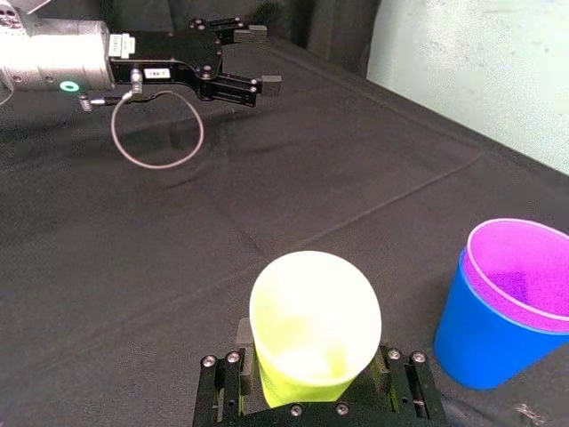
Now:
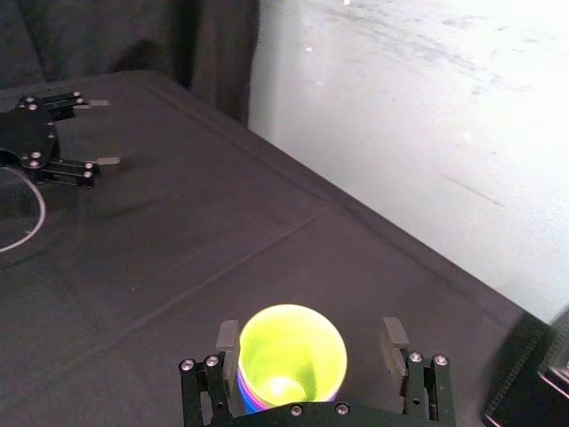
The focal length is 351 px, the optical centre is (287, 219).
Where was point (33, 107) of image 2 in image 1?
[202, 27]
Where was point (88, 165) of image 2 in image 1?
[253, 81]
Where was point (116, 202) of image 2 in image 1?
[255, 141]
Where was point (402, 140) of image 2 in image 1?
[553, 99]
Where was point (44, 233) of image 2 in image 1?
[195, 162]
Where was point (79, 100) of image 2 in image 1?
[239, 25]
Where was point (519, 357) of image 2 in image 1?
out of view
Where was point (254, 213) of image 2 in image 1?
[400, 157]
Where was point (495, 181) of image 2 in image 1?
out of view
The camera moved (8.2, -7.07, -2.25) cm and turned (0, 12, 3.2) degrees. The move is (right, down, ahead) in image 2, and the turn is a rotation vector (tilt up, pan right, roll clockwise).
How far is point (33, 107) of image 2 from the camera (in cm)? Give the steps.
Same point in image 1: (202, 27)
Lens distortion: small
Without the rotation = (202, 27) rotated by (0, -12, -3.2) degrees = (107, 19)
Shift in y = 19 − 107 = -88 px
Pixels from centre = 19 − 219 = -200 px
Depth = (focal length × move down − pixels from centre × move ahead) ÷ shift = (351 × (-7.07) − (-200) × (-2.25)) ÷ (-88) = (-2481.57 − 450) ÷ (-88) = -2931.57 ÷ (-88) = 33.3 cm
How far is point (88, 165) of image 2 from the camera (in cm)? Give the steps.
Same point in image 1: (253, 81)
Lens distortion: small
Without the rotation = (253, 81) rotated by (0, -12, -3.2) degrees = (168, 79)
Shift in y = 79 − 165 = -86 px
Pixels from centre = 79 − 219 = -140 px
Depth = (focal length × move down − pixels from centre × move ahead) ÷ shift = (351 × (-7.07) − (-140) × (-2.25)) ÷ (-86) = (-2481.57 − 315) ÷ (-86) = -2796.57 ÷ (-86) = 32.5 cm
